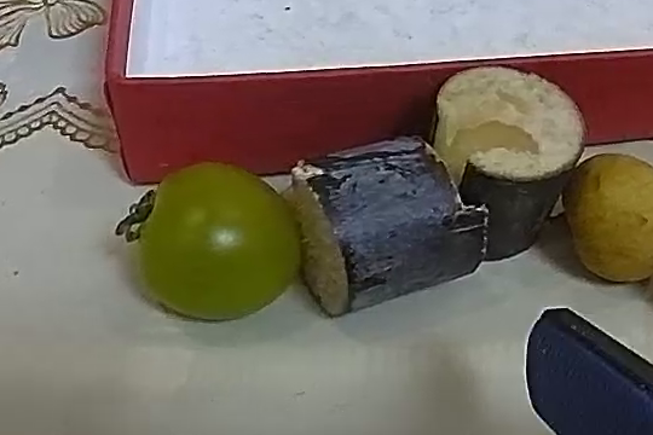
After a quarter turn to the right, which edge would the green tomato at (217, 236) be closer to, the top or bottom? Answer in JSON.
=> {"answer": "top"}
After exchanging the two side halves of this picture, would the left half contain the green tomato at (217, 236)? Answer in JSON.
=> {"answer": "no"}
